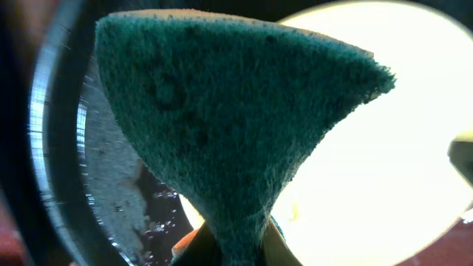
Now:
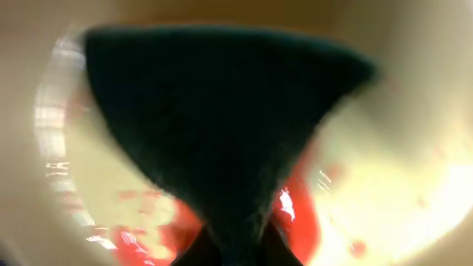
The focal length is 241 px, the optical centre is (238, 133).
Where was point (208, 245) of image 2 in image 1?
on the gripper
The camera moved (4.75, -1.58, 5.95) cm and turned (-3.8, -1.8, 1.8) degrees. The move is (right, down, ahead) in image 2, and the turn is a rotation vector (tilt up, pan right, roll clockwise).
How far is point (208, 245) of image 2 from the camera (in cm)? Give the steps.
Same point in image 1: it moves with the camera, so can't triangulate
Estimated depth ≈ 6.3 cm
